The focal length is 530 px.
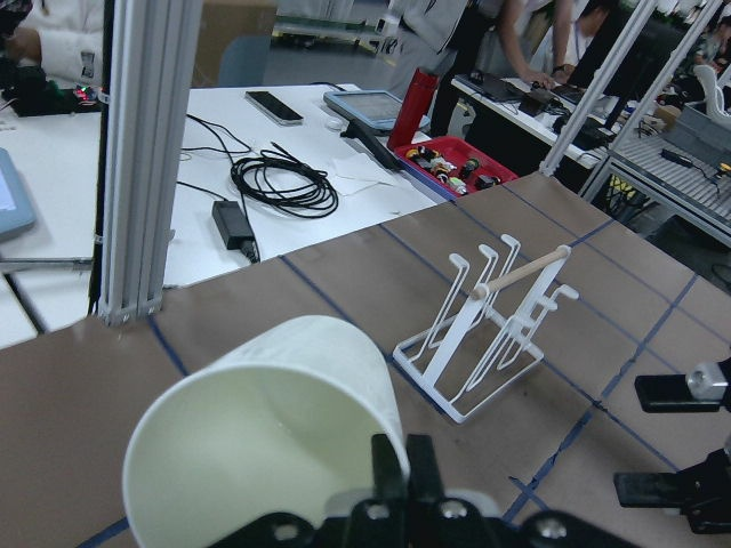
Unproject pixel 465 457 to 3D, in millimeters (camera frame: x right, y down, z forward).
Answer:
(115, 222, 637)

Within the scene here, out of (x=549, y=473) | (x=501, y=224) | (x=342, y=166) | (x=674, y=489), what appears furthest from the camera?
(x=342, y=166)

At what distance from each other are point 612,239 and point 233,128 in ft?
3.224

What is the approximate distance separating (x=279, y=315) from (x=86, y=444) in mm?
287

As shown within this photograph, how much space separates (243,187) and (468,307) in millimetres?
634

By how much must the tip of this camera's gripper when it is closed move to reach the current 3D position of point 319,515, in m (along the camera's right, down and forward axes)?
(-0.030, 0.028, 0.028)

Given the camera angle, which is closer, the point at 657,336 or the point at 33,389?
the point at 33,389

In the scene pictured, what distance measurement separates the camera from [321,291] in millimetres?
798

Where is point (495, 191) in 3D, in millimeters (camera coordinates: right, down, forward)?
(312, -205, 1320)

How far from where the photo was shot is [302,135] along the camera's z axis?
4.597 ft

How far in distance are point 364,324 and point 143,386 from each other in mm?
313

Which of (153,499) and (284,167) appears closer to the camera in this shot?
(153,499)

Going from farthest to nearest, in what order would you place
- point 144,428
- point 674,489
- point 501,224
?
point 501,224 → point 674,489 → point 144,428

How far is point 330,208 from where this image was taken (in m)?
1.146

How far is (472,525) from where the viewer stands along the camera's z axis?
0.357ft

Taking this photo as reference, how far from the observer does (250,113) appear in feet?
4.610

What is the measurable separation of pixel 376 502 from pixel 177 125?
0.478 metres

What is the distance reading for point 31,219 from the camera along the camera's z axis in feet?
2.646

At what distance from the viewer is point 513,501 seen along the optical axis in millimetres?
608

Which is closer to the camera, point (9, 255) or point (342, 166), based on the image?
point (9, 255)

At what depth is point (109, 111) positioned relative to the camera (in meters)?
0.461

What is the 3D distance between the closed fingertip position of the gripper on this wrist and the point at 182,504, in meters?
0.078

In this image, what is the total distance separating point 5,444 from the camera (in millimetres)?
477

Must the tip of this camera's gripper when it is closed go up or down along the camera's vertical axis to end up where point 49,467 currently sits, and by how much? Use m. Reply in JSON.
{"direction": "down", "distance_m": 0.117}

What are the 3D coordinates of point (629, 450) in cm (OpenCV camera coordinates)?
(36.4, 24.9, 74.0)

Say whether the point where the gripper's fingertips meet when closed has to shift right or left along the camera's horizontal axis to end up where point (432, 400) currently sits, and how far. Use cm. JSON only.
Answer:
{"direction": "right", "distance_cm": 6.9}

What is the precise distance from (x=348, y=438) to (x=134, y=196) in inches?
16.53
